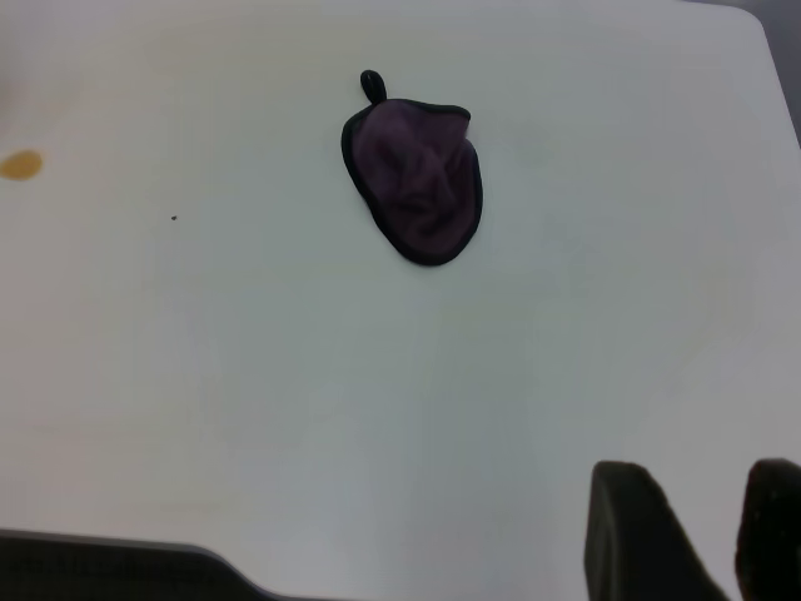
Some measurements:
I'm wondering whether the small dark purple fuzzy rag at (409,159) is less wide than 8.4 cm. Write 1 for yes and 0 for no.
0
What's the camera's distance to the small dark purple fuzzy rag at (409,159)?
Depth: 59.2 cm.
